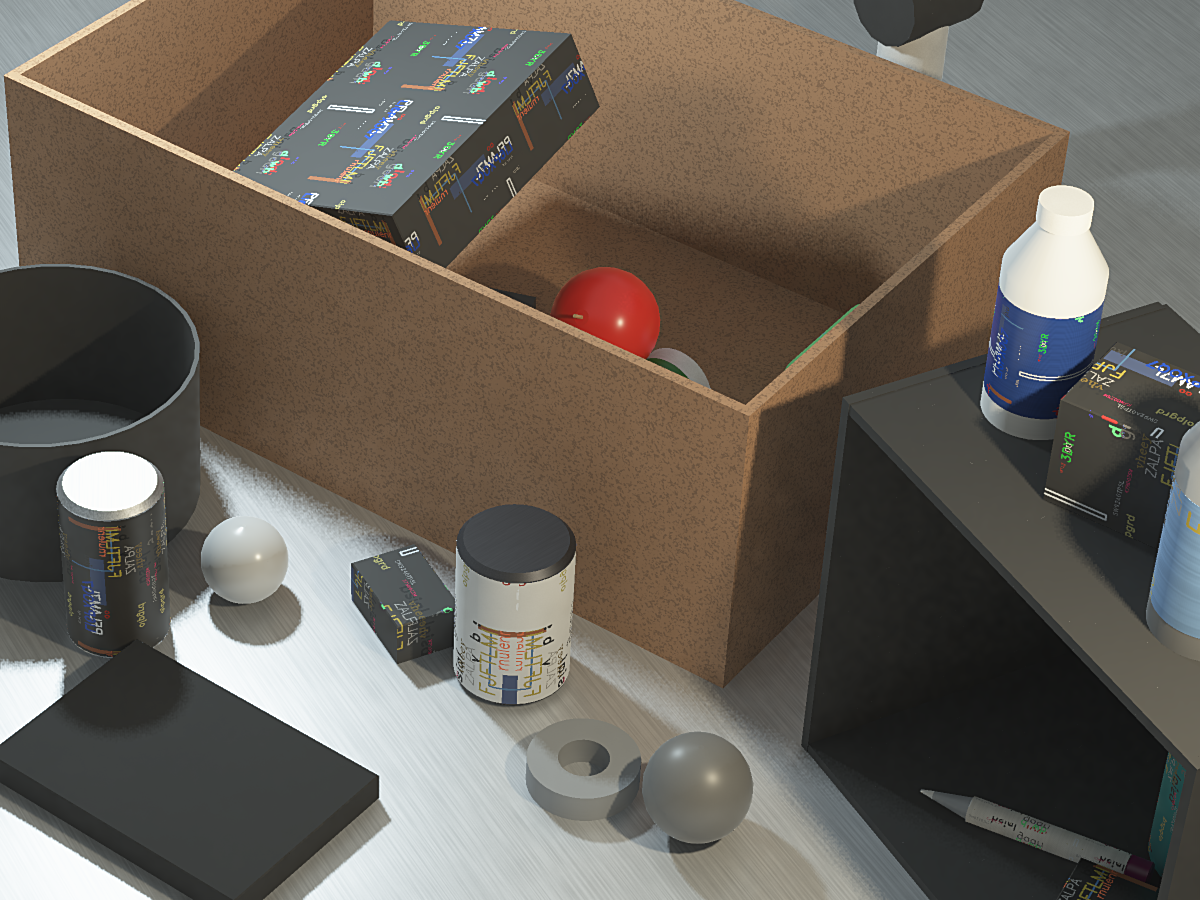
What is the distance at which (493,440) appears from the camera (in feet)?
6.659

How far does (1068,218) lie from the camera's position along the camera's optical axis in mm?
1713

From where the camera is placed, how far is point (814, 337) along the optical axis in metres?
2.315

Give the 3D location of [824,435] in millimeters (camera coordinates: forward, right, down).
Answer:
(1993, 141, -9)

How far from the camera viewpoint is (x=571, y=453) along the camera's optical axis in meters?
1.992

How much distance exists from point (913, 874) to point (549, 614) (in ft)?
0.896

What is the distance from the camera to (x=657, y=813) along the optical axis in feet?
6.177

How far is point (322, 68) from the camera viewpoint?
2444 mm

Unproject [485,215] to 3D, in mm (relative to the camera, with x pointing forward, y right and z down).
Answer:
(2114, -76, -156)

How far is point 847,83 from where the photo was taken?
2228 millimetres

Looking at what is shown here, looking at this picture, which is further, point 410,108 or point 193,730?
point 410,108

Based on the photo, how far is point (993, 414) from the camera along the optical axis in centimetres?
179.5

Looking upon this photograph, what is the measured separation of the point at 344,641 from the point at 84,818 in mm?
230

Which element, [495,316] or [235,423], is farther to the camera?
[235,423]

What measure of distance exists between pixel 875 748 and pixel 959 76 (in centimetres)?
81.9

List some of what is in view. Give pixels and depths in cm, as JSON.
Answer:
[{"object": "box", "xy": [404, 603], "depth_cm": 202.0}, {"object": "ball", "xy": [697, 787], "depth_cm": 186.8}]

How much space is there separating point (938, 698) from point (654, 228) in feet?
1.784

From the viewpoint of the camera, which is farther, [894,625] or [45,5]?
[45,5]
